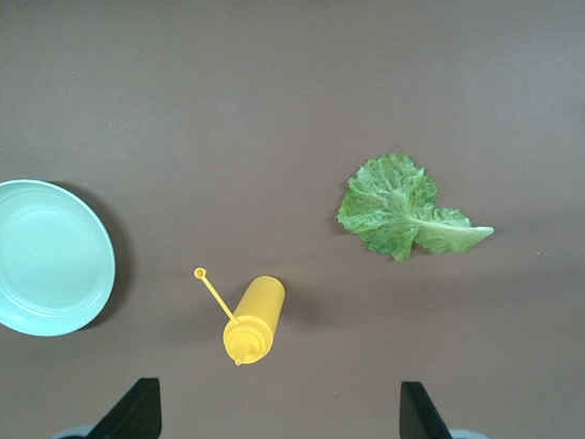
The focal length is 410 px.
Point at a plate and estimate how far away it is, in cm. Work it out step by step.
Location: (40, 247)
Edge pixels: (42, 181), (42, 335)
Size in pixels = 335 - 181 = 154 px
Physical size ≈ 19.8 cm
Distance = focal length · physical size / size in pixels = 410 · 19.8 / 154 = 52.7 cm
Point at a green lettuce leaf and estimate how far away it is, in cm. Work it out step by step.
Location: (387, 208)
Edge pixels: (356, 174), (446, 251)
Size in pixels = √((446 - 356)² + (251 - 174)²) = 118 px
Physical size ≈ 14.1 cm
Distance = focal length · physical size / size in pixels = 410 · 14.1 / 118 = 49.0 cm
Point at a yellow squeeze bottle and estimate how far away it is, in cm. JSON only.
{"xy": [252, 323], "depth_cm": 38.5}
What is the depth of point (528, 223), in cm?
49.9
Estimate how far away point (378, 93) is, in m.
0.476
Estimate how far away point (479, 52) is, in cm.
46.4
